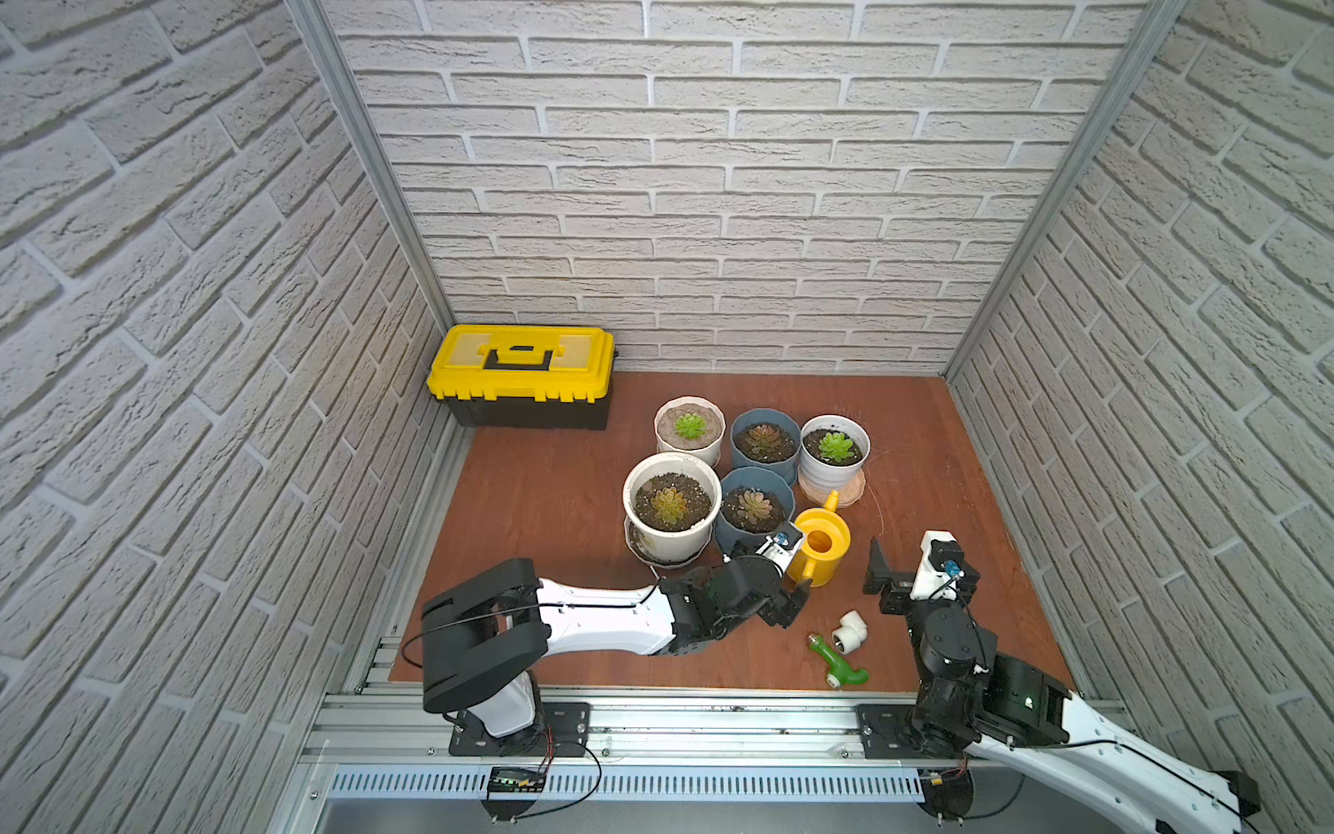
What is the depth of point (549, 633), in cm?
45.4
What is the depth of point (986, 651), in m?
0.524
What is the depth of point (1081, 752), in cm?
52.5
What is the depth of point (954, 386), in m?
1.264
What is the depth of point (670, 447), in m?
0.940
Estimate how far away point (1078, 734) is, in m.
0.531
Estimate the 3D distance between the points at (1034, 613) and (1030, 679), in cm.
38.9
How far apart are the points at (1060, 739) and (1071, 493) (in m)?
0.492
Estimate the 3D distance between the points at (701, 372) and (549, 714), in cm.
78.8
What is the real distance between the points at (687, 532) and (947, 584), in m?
0.377
